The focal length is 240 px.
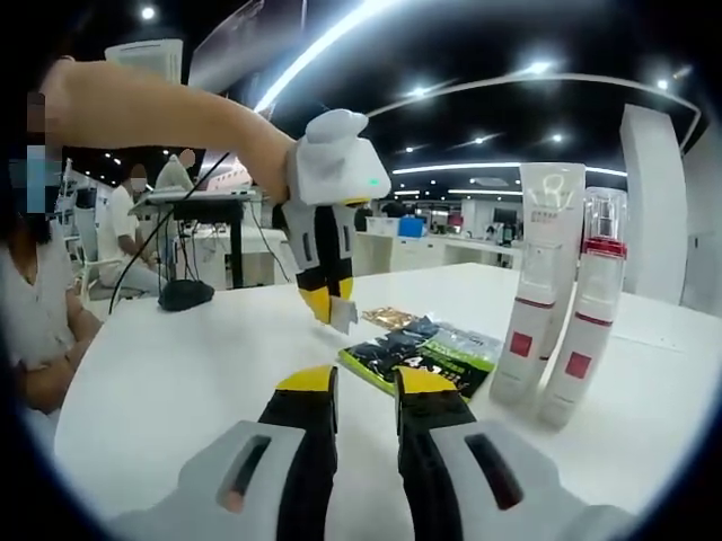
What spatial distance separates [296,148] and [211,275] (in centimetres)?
167.5

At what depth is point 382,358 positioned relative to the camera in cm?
20.2

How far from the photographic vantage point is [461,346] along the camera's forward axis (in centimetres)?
22.7

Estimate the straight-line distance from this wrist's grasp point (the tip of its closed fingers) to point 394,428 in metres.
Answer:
0.055

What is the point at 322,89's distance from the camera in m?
2.686

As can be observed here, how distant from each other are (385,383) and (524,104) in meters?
3.623

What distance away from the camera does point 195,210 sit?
0.468 meters

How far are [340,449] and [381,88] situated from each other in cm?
354.1

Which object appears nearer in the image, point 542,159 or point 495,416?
point 495,416

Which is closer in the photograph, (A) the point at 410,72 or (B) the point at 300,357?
(B) the point at 300,357

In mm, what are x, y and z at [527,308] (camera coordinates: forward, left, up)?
(127, -104, -28)

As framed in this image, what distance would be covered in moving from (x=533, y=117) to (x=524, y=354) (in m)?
3.827

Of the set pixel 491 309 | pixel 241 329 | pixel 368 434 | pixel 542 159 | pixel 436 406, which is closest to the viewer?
pixel 436 406

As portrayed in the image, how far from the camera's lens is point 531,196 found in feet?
0.492

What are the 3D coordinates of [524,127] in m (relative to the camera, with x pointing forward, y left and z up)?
(2.648, -2.463, 2.131)

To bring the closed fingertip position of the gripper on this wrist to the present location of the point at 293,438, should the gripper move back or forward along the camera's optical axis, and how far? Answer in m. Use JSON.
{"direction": "back", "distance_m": 0.072}

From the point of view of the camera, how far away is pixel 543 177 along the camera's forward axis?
0.461 feet

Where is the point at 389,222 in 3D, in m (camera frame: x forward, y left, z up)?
(3.258, -0.333, 0.582)

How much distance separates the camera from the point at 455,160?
14.742ft

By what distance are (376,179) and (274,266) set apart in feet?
6.063

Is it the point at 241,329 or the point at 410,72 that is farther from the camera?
the point at 410,72

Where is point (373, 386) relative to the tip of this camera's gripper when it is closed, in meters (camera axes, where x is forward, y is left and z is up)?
(0.051, 0.004, -0.045)

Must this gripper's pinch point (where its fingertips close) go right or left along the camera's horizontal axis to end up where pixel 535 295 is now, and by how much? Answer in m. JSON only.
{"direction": "right", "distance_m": 0.097}

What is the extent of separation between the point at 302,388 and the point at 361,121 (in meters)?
0.161

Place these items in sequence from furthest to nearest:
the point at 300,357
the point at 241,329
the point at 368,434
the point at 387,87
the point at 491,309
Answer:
the point at 387,87, the point at 491,309, the point at 241,329, the point at 300,357, the point at 368,434

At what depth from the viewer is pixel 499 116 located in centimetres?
265.9

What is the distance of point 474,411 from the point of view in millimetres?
138
